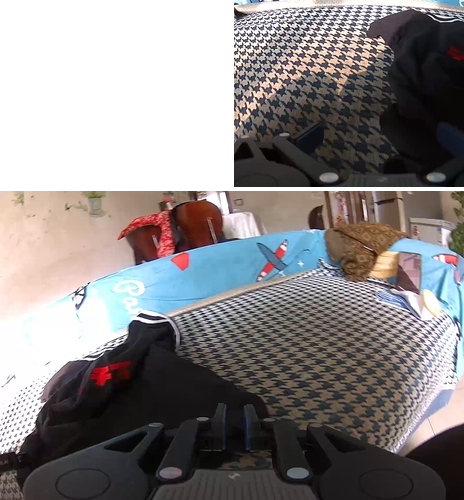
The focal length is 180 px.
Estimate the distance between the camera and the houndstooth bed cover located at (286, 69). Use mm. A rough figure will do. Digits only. 289
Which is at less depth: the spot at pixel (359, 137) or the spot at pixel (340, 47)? spot at pixel (359, 137)
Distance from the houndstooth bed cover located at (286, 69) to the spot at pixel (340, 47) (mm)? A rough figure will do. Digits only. 104
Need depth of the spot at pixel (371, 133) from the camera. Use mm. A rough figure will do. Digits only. 197
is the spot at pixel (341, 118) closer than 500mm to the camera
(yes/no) Yes.
